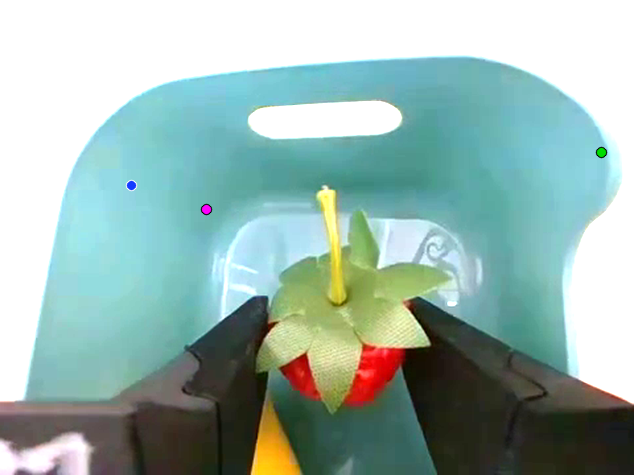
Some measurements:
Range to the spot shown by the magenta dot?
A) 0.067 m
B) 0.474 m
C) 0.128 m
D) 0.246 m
C

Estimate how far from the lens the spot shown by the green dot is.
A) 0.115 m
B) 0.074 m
B

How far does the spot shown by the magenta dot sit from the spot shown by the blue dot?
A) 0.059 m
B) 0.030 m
B

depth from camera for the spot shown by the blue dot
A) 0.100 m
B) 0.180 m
A

